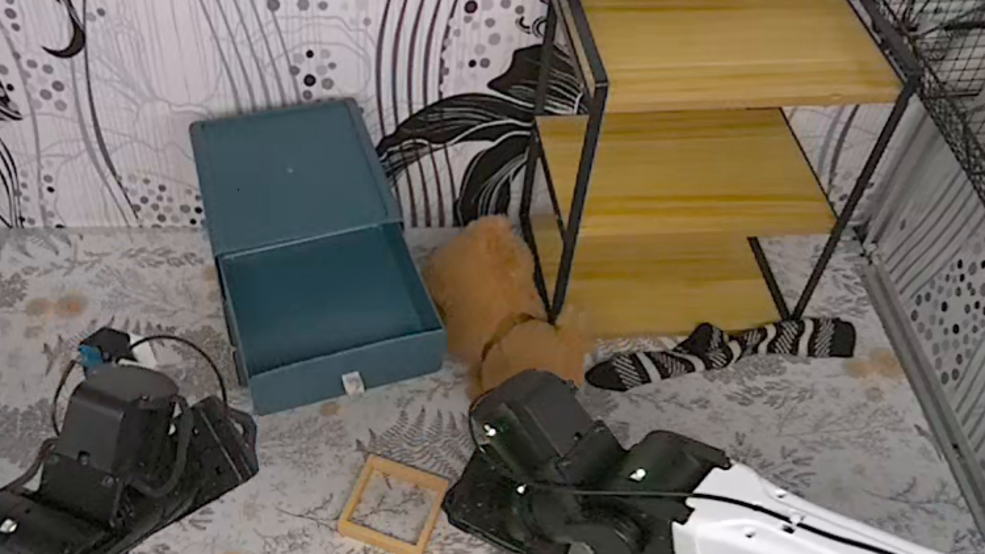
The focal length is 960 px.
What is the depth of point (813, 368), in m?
1.10
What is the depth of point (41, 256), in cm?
121.5
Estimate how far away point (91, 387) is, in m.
0.56
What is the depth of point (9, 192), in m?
1.23
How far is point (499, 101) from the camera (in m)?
1.12
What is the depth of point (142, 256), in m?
1.21
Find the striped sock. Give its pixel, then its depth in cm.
(703, 345), 109.9 cm
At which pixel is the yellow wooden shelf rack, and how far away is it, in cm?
(703, 151), 108.5 cm
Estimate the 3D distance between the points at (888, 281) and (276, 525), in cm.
85.6
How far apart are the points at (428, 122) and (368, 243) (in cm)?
23.2
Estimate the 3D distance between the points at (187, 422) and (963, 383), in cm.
91.8
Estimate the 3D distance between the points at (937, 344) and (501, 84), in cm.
61.4
